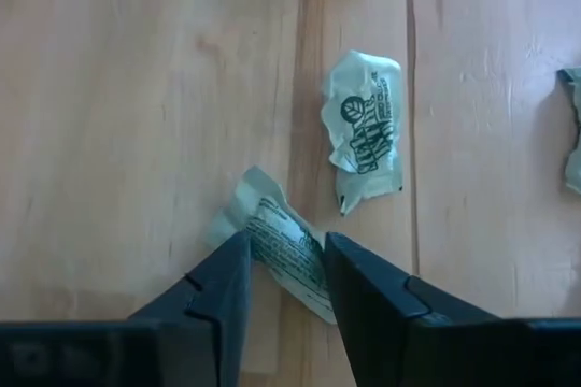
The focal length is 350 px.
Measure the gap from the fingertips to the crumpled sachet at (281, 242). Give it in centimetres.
0.6
